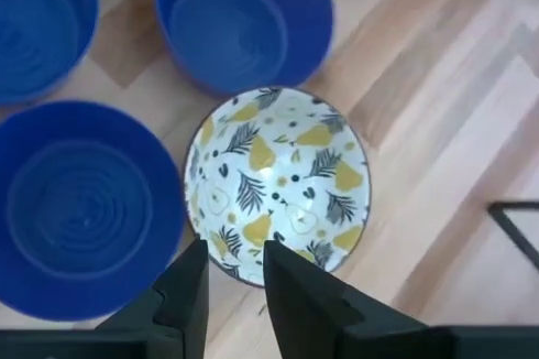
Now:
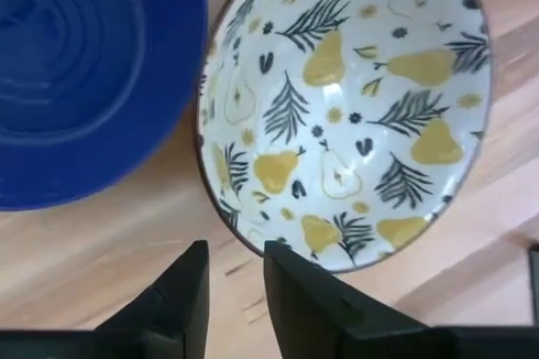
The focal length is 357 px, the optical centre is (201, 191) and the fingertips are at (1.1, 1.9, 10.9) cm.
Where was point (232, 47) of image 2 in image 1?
[199, 173]
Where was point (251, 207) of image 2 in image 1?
[248, 261]
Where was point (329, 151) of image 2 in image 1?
[288, 205]
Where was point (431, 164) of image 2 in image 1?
[350, 189]
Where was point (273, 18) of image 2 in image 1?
[216, 147]
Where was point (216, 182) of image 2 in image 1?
[217, 255]
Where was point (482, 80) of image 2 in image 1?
[348, 134]
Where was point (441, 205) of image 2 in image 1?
[366, 213]
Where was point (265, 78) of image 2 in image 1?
[227, 179]
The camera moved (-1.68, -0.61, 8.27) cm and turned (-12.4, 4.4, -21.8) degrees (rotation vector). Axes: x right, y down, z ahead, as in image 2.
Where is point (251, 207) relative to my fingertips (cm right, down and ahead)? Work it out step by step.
In image 1: (248, 261)
Lens distortion: small
With the camera's turn undone = (248, 261) rotated by (12.4, -4.4, 21.8) degrees = (206, 191)
Shift in x = 206 - 251 = -45 px
Pixels from centre = 206 - 201 = 5 px
Depth = (focal length × move right - pixels from centre × move ahead) / shift = (357 × (-1.68) - 5 × 8.27) / (-45) = (-599.76 - 41.35) / (-45) = -641.11 / (-45) = 14.2 cm
Right of the camera = (x - centre x) × depth / focal length = (251 - 201) × 14.2 / 357 = 2.0 cm
Down from the camera = (y - centre y) × depth / focal length = (207 - 191) × 14.2 / 357 = 0.6 cm
From the fingertips = (right, down, depth) - fingertips = (2.0, 0.6, 14.2) - (1.1, 1.9, 10.9) = (0.9, -1.3, 3.3) cm
Between the fingers? no
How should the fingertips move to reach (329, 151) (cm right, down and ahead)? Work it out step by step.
In image 1: (288, 205)
Lens distortion: small
With the camera's turn undone = (288, 205) rotated by (12.4, -4.4, 21.8) degrees = (264, 155)
Shift in x = 264 - 329 = -65 px
Pixels from centre = 264 - 201 = 63 px
Depth = (focal length × move right - pixels from centre × move ahead) / shift = (357 × (-1.68) - 63 × 8.27) / (-65) = (-599.76 - 521.01) / (-65) = -1120.77 / (-65) = 17.2 cm
Right of the camera = (x - centre x) × depth / focal length = (329 - 201) × 17.2 / 357 = 6.2 cm
Down from the camera = (y - centre y) × depth / focal length = (151 - 191) × 17.2 / 357 = -1.9 cm
From the fingertips = (right, down, depth) - fingertips = (6.2, -1.9, 17.2) - (1.1, 1.9, 10.9) = (5.1, -3.8, 6.3) cm
Between the fingers? no
